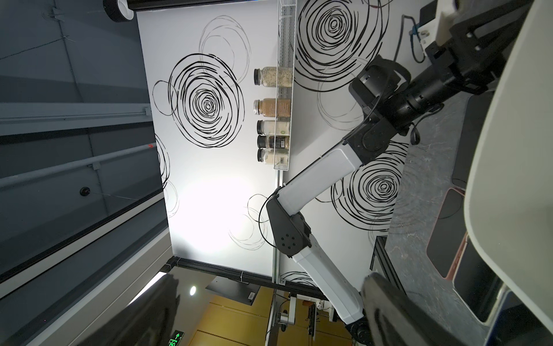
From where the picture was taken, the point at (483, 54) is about 0.251 metres away.
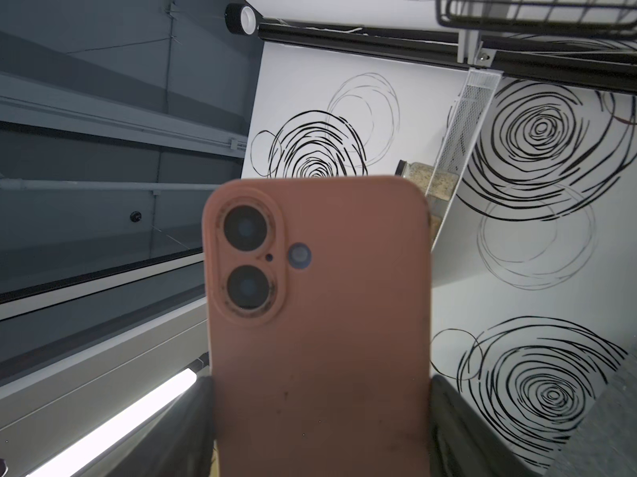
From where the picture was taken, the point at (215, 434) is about 0.085 metres away.
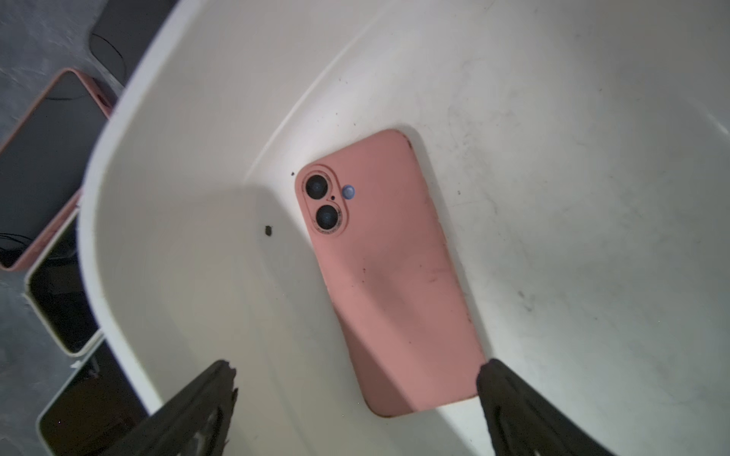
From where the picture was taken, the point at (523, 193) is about 0.138 metres away.
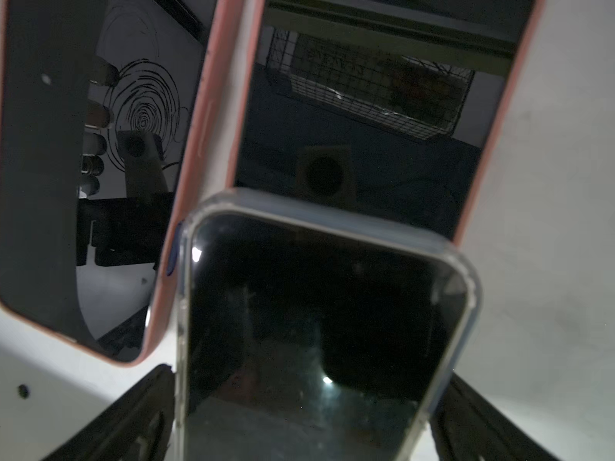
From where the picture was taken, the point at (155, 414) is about 0.080 metres away.
